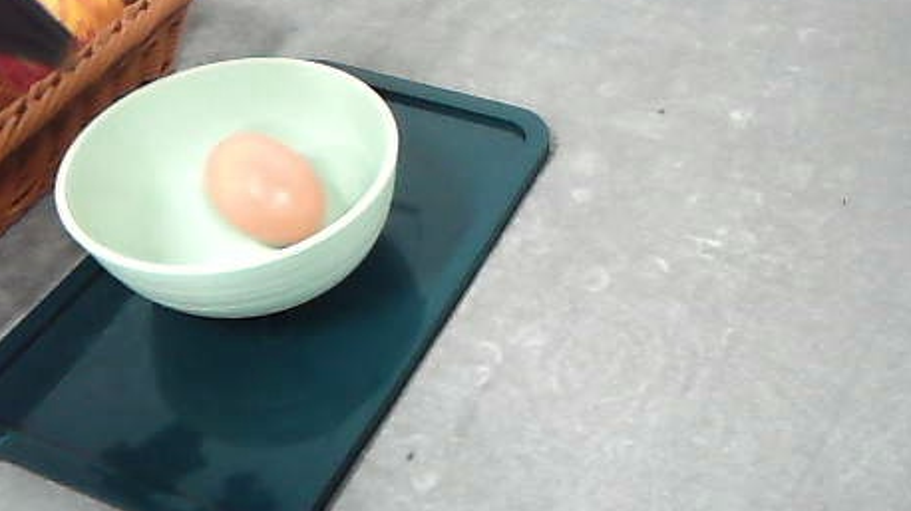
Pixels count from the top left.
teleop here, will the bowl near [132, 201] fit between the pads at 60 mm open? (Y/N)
N
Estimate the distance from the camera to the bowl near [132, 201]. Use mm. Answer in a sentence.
Its depth is about 387 mm.
